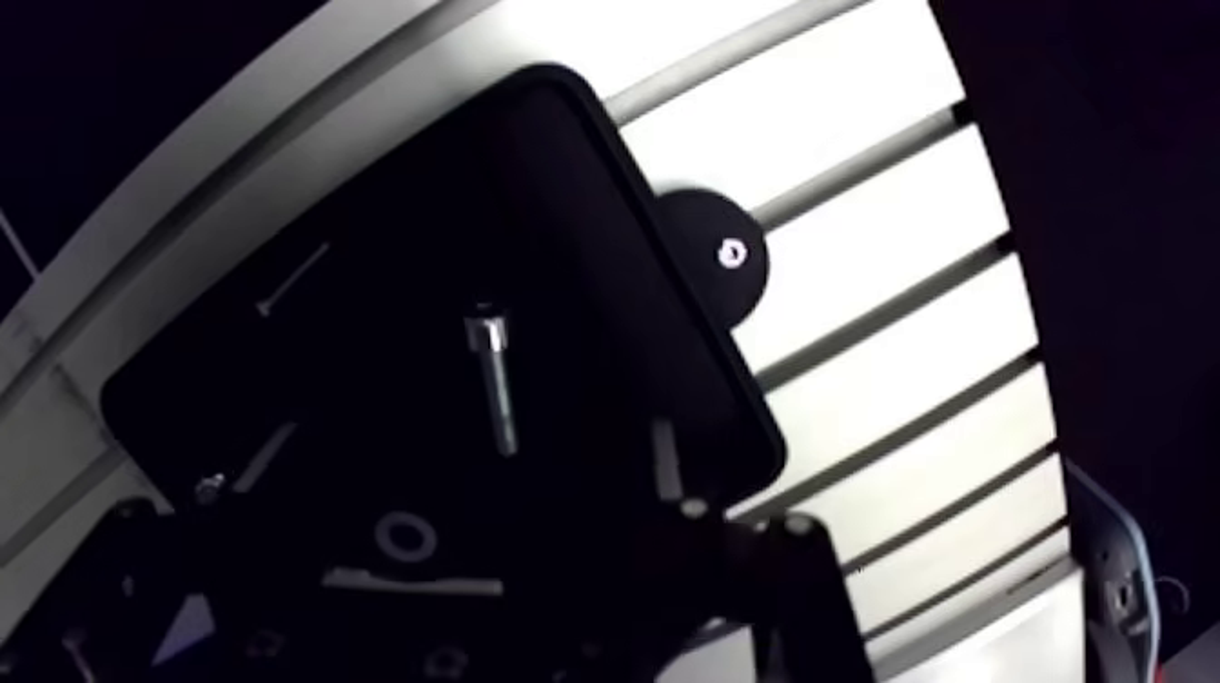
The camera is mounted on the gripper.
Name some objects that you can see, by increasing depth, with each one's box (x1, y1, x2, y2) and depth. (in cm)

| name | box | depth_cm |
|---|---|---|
| silver metal bolt | [62, 629, 96, 683] | 8.3 |
| silver metal bolt | [717, 238, 748, 269] | 19.8 |
| silver metal bolt | [465, 316, 517, 456] | 19.9 |
| black tray | [102, 65, 784, 574] | 20.6 |

